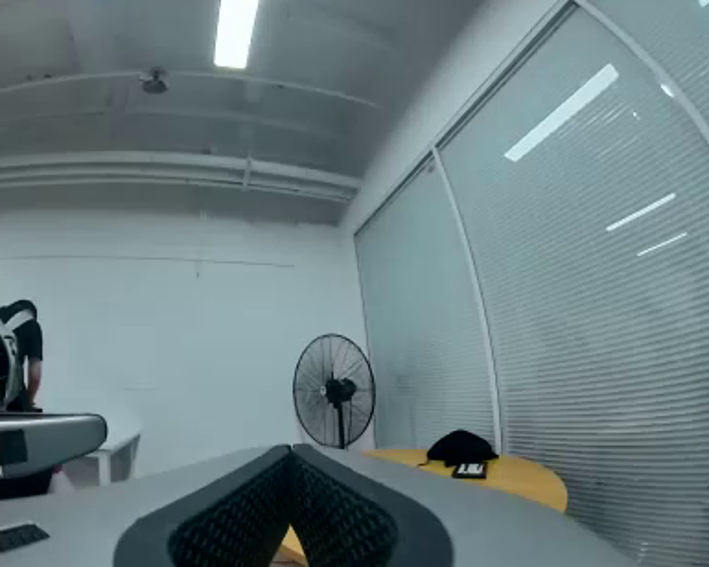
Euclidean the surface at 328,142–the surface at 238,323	198 cm
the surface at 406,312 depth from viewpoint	182 cm
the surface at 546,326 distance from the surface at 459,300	48 cm
